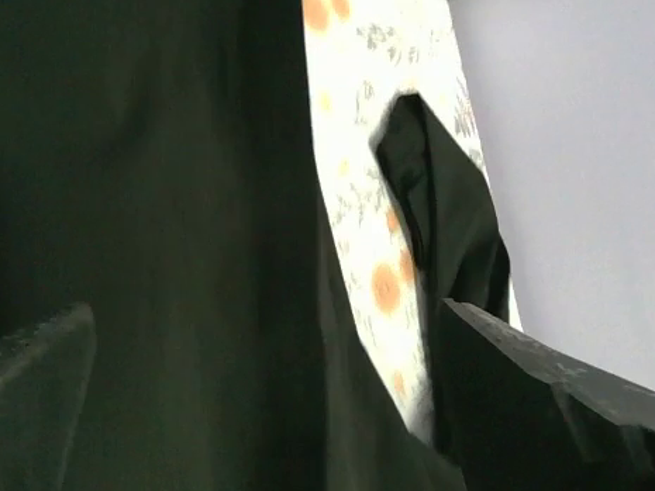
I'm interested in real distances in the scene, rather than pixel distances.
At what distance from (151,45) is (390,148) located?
235 millimetres

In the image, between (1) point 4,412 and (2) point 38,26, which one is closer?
(1) point 4,412

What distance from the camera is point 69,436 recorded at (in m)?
0.128

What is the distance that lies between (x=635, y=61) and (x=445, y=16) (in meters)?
0.174

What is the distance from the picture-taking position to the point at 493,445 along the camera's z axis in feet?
0.374

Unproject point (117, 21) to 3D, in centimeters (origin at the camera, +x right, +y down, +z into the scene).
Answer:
(-9.0, -9.6, 25.0)

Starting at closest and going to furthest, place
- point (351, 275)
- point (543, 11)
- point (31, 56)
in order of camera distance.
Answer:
point (31, 56)
point (351, 275)
point (543, 11)

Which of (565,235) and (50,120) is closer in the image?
(50,120)

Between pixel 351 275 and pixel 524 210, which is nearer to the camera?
pixel 351 275

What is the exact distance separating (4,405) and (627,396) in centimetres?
9.7

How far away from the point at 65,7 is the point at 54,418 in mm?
181

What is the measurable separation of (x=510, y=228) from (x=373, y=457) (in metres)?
0.369

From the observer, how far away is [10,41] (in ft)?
0.707

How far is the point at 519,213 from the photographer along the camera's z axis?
2.111 feet

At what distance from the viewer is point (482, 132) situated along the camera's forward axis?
64.1cm

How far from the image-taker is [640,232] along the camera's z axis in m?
0.588

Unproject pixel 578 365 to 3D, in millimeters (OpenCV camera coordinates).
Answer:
(42, 20, 105)

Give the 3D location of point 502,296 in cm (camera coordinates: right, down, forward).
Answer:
(15.6, 4.6, 56.3)

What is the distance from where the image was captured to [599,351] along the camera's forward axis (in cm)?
62.6

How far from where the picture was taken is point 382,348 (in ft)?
1.381

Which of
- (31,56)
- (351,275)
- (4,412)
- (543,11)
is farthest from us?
(543,11)

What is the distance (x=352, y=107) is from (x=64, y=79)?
0.240m

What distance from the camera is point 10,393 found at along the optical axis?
97 mm
